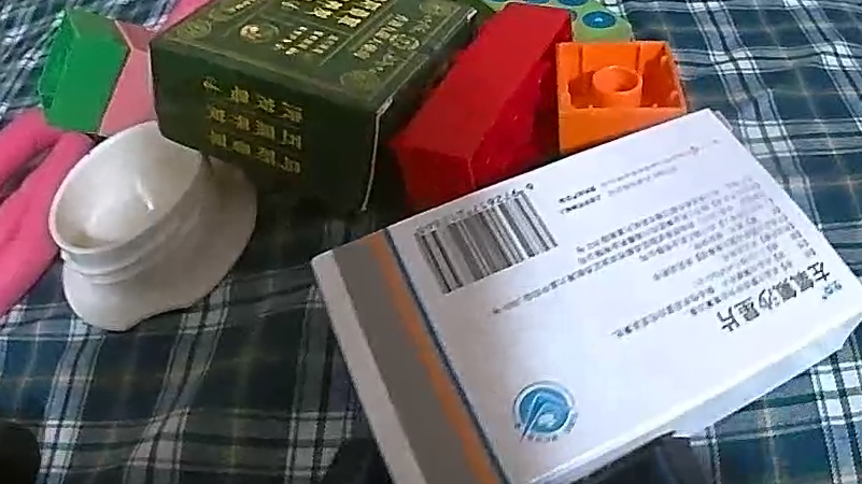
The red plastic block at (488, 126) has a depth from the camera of 14.4 centimeters.
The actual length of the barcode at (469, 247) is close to 2.5 centimeters.
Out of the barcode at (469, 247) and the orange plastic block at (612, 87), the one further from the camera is the orange plastic block.
